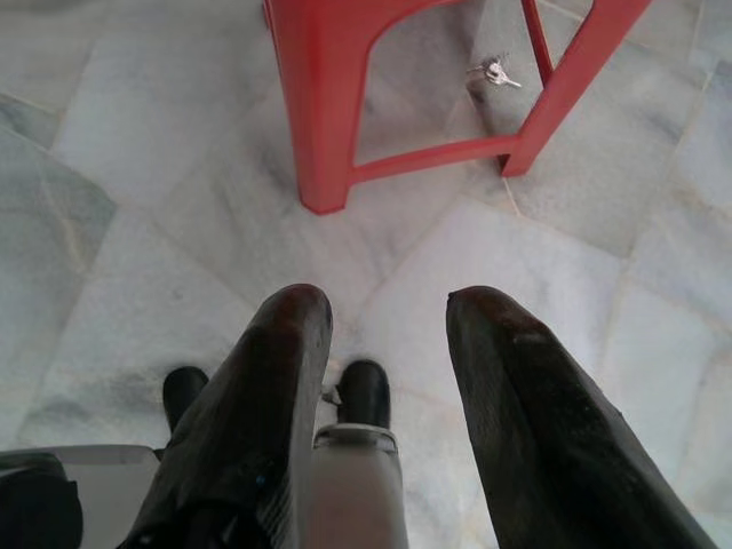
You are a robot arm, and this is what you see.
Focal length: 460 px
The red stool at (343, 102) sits 36 centimeters from the camera.
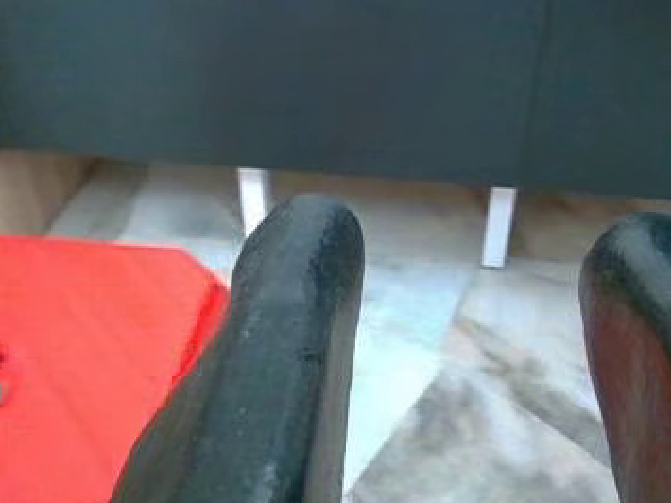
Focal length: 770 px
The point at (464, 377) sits 108 centimeters from the camera.
